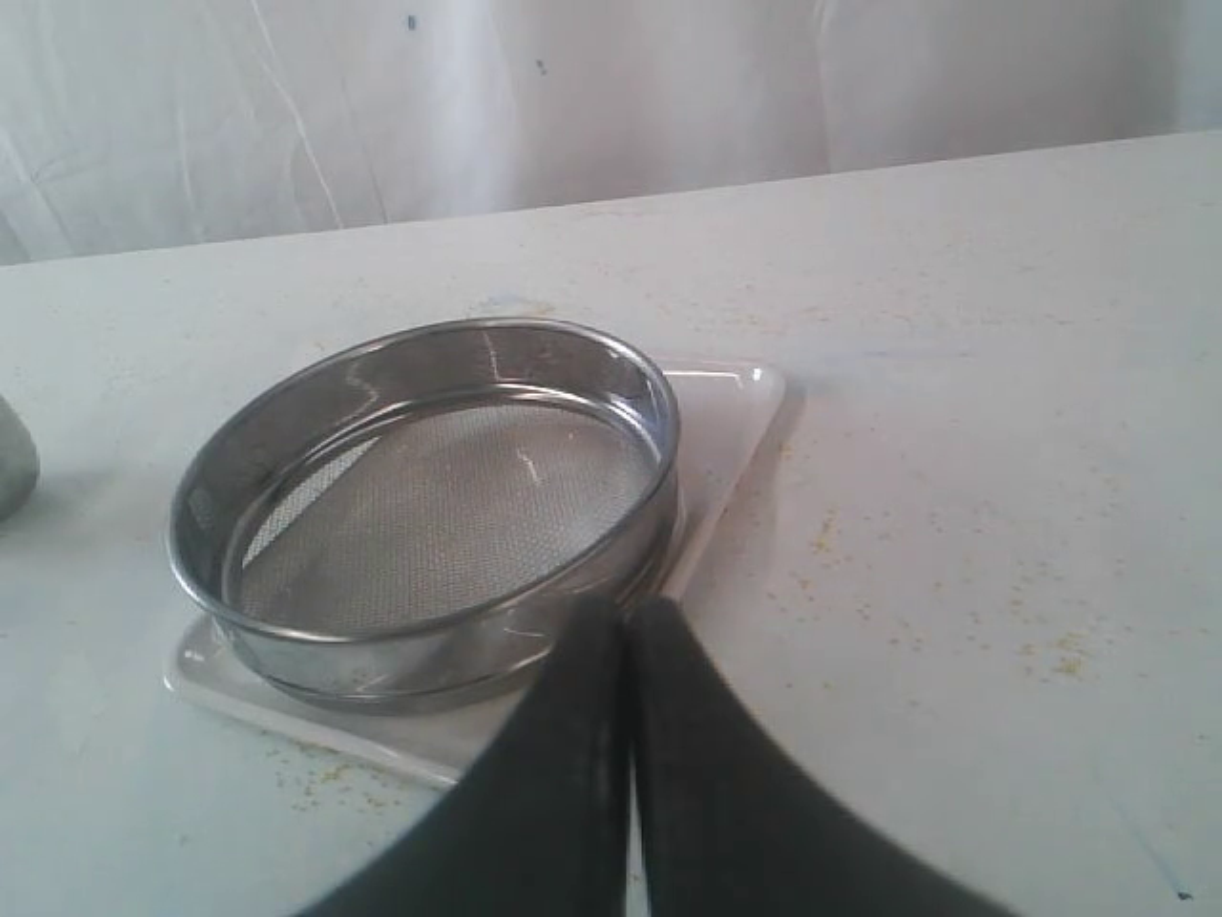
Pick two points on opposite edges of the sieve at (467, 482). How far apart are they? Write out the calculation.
True size ≈ 19.5 cm
Edge pixels: (234, 646), (647, 357)
Size in the image = sqrt((647 - 234)^2 + (646 - 357)^2) = 504 px
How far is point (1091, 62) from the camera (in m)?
0.68
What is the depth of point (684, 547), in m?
0.38
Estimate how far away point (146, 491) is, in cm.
50.2
